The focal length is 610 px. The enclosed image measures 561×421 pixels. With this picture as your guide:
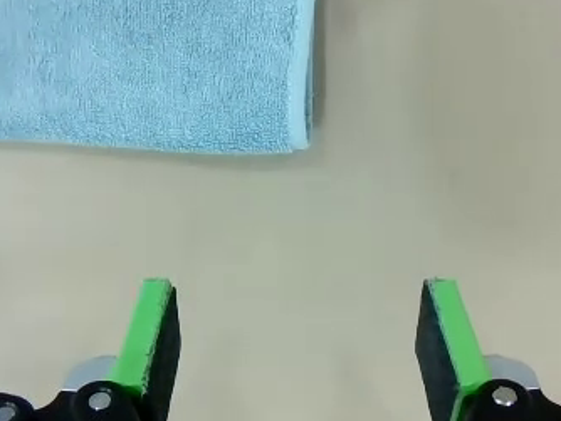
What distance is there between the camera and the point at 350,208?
0.29 meters

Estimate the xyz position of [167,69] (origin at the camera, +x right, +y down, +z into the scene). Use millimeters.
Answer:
(-55, -68, 285)

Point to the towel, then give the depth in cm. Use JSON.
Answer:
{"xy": [68, 14], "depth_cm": 28.4}

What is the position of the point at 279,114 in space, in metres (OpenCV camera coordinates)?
(0.000, -0.045, 0.284)

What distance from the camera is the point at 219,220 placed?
310 mm

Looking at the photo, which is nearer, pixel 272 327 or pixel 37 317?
pixel 272 327

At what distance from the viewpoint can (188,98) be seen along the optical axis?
0.29 m

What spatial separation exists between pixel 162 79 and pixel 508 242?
0.616 feet

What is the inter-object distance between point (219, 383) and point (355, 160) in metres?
0.16

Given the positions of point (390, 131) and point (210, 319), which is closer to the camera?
point (390, 131)

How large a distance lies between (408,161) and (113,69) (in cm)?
15.2

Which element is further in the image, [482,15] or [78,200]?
[78,200]

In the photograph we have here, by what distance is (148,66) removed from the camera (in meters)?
0.29

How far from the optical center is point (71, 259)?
13.26 inches

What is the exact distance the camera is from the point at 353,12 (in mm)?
262

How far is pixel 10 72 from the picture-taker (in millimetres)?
301

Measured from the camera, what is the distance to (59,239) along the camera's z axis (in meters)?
0.33
